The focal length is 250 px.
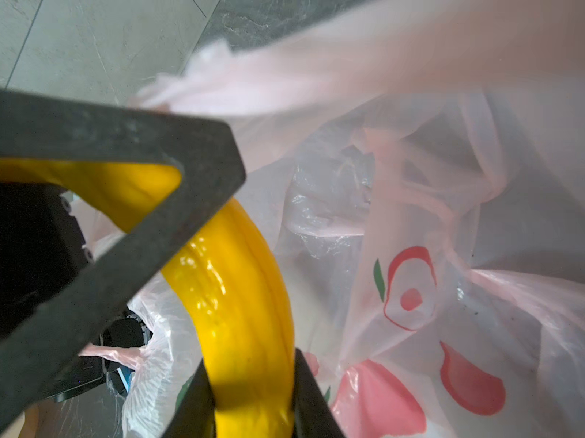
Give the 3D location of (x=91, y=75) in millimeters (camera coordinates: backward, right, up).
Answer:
(-393, -361, 243)

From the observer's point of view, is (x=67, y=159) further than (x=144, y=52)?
No

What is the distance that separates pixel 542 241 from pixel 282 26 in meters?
0.367

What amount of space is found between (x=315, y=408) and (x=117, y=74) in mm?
578

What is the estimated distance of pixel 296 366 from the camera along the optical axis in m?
0.080

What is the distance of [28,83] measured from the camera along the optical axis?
0.335 meters

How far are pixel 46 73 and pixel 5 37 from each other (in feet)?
0.184

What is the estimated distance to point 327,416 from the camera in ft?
0.205

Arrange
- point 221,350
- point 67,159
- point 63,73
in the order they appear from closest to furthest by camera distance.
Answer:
point 67,159 < point 221,350 < point 63,73

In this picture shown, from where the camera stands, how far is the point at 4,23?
11.34 inches

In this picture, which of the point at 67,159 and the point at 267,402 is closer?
the point at 67,159

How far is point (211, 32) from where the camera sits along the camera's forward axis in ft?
1.356

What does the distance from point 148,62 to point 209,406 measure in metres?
0.581

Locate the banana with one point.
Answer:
(235, 288)

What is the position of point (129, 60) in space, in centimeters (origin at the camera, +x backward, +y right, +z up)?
(-42.6, -31.1, 28.3)

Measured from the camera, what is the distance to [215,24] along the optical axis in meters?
0.412

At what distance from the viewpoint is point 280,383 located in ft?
0.230

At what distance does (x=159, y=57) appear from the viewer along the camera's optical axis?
463mm
